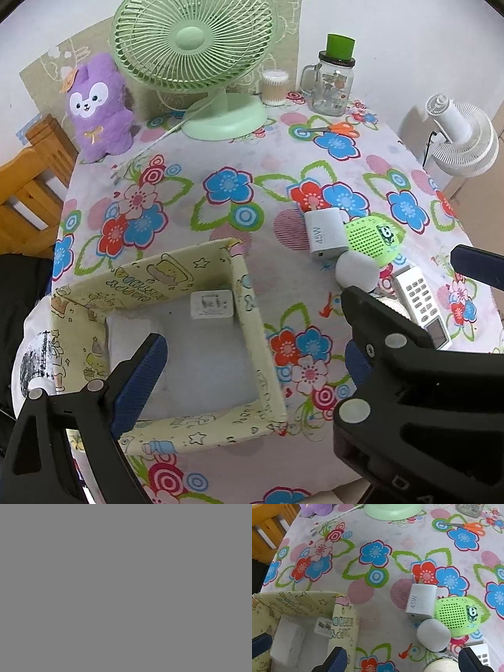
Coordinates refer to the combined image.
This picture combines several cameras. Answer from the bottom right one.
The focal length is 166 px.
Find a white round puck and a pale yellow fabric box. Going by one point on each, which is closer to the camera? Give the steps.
White round puck: at (433, 635), depth ~ 25.3 cm
Pale yellow fabric box: at (344, 620), depth ~ 21.1 cm
Compare the depths: 21.1 < 25.3
Closer: pale yellow fabric box
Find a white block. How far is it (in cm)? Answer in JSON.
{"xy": [287, 639], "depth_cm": 23.6}
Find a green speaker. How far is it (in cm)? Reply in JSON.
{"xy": [460, 613], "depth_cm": 28.5}
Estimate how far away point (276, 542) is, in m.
0.576
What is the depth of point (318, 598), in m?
0.212
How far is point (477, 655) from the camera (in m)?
0.242
